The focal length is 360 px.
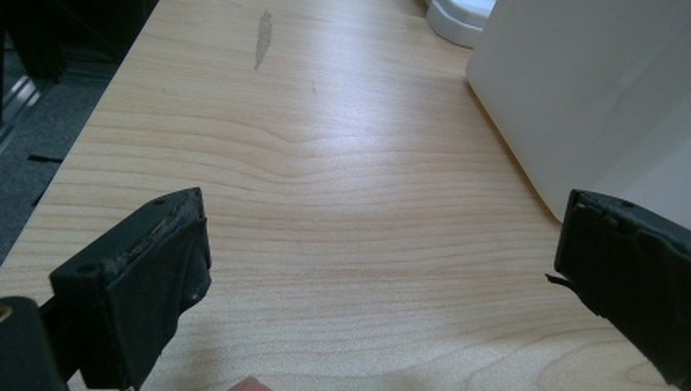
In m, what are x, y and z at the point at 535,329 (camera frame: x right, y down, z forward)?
(0.085, 0.060, 0.157)

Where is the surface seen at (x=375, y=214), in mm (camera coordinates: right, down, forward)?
(15, 9, 183)

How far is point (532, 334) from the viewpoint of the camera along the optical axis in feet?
0.508

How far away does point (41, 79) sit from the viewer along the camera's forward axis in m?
1.221

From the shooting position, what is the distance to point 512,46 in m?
0.237

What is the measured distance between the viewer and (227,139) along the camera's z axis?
196 mm

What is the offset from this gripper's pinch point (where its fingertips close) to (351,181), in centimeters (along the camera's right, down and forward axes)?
(-0.7, -1.0, 8.3)

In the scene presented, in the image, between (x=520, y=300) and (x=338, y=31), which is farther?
(x=338, y=31)

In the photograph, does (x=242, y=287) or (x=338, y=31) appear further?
(x=338, y=31)

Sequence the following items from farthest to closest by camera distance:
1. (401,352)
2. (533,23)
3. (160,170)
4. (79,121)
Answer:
(79,121) → (533,23) → (160,170) → (401,352)

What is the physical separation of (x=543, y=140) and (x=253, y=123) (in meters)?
0.172

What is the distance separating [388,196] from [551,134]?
0.102m

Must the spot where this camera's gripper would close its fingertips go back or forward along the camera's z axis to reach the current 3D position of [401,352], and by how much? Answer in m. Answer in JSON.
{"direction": "forward", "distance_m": 0.025}

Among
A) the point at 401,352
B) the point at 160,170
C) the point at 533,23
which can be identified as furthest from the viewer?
the point at 533,23

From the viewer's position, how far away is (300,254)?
157mm

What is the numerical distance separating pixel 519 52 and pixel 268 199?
18.9 cm

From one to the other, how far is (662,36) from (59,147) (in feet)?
4.418

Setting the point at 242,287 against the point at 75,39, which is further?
the point at 75,39

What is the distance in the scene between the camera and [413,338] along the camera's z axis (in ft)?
0.465

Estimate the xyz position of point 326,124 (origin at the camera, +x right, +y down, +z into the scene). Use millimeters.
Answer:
(-12, -45, 224)

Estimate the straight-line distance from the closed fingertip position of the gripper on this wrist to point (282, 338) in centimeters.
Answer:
6.4

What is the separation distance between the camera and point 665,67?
0.146 metres

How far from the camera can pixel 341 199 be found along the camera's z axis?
18.4 cm

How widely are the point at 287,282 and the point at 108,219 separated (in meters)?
0.080

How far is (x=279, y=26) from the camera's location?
30.0 cm

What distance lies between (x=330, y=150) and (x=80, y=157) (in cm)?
12.4

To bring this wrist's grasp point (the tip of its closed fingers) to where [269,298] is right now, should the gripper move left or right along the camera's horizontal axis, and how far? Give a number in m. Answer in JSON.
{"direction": "left", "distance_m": 0.040}
